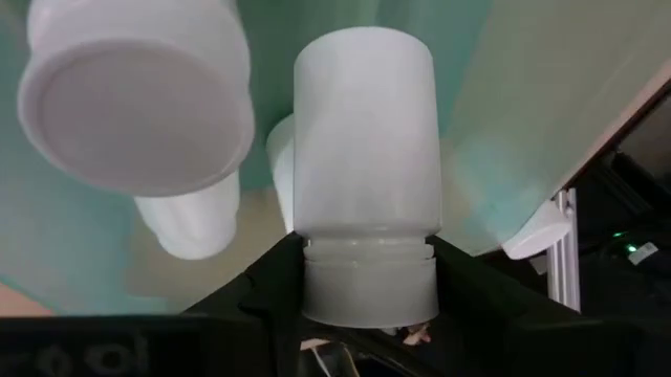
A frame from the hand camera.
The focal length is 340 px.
Prompt: Tell me which of point (111, 284) and the white pill bottle at (365, 157) sits nearer to the lens.
Response: white pill bottle at (365, 157)

Prompt: When you look at this picture and think about how far things are from the camera, which would you say is nearer, point (469, 58) or point (646, 149)?
Response: point (469, 58)

Prompt: Find the depth of point (401, 237). In cm, please. Just the number.
Response: 8.4

Prompt: Which one is less deep in the scene, point (207, 252) or point (552, 271)?
Response: point (207, 252)

Prompt: Tell me how far into the scene point (327, 40) sits, measured from the camera. In cm, please. Just the number.
Response: 9.1

Prompt: Between the white pill bottle at (365, 157) and point (469, 58), what's the distance, in cm? Just the number.
Response: 11.3

